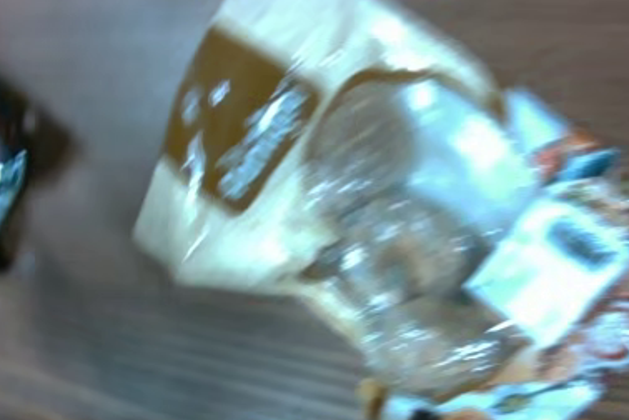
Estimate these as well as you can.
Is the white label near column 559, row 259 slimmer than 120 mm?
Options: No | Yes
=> Yes
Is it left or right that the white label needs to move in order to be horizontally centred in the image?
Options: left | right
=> left
